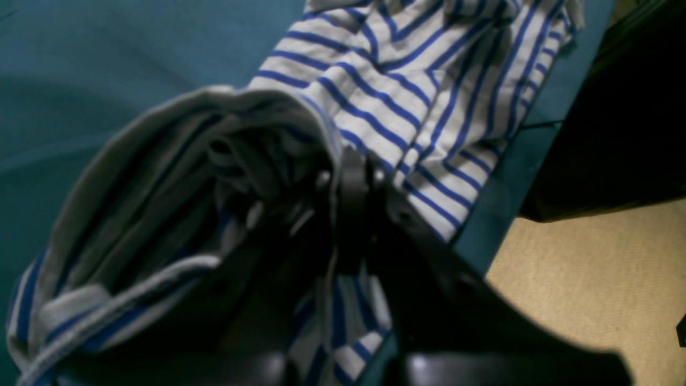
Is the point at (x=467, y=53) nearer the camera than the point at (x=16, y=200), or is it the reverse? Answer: The point at (x=16, y=200)
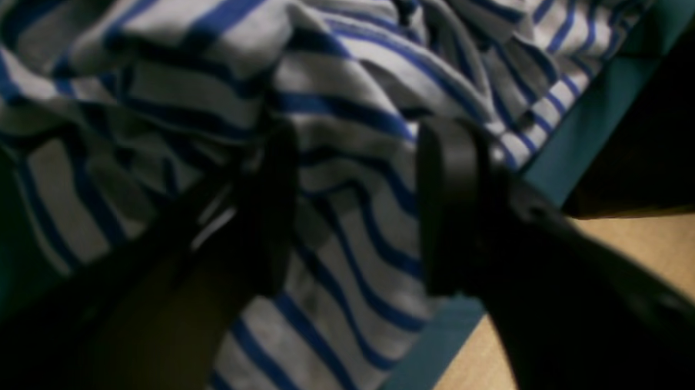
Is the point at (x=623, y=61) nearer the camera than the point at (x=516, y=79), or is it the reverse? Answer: The point at (x=516, y=79)
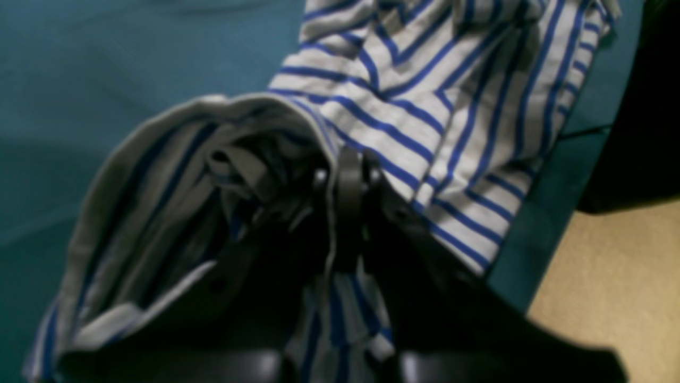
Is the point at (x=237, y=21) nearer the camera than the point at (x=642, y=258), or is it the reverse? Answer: The point at (x=237, y=21)
